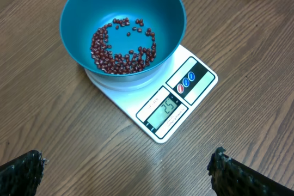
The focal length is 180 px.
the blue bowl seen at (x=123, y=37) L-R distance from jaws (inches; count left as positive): 0.4
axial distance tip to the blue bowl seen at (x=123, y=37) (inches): 9.3
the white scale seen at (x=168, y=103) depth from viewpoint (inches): 11.0
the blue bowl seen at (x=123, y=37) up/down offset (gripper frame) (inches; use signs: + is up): 1.3
